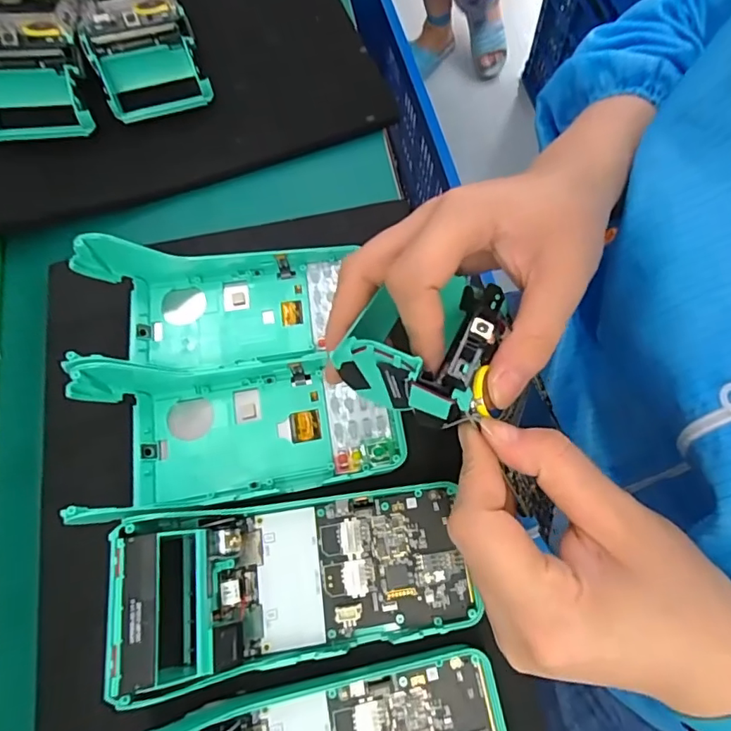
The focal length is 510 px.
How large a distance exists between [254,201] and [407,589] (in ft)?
1.008

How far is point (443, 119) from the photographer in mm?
1484

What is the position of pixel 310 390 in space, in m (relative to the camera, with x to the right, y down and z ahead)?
(-0.033, 0.015, 0.314)

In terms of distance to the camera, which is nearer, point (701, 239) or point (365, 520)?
point (701, 239)

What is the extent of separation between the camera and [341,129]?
38.6 centimetres

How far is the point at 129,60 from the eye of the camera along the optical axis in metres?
0.381

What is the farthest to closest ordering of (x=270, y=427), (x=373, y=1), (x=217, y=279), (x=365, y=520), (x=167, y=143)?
(x=373, y=1), (x=167, y=143), (x=217, y=279), (x=270, y=427), (x=365, y=520)

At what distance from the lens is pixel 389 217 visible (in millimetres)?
370

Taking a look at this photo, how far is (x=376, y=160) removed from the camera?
41.6 centimetres

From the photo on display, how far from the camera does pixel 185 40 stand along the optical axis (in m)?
0.367

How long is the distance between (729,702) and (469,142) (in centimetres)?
164.3

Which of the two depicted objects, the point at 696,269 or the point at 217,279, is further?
the point at 217,279

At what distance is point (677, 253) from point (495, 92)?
58.36 inches

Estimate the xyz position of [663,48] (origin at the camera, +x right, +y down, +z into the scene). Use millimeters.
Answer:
(175, -186, 283)

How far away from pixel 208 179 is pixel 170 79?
0.308 feet

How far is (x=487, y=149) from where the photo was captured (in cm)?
161.8

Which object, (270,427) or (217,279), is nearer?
(270,427)

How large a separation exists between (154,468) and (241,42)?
33.3 cm

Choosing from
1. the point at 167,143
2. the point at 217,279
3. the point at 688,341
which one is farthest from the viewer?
the point at 167,143

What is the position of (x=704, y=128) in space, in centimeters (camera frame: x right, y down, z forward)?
(15.2, -10.6, 21.6)

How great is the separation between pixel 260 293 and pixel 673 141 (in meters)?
0.248

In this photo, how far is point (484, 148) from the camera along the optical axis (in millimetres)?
1611

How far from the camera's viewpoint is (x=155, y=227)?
39.4 cm
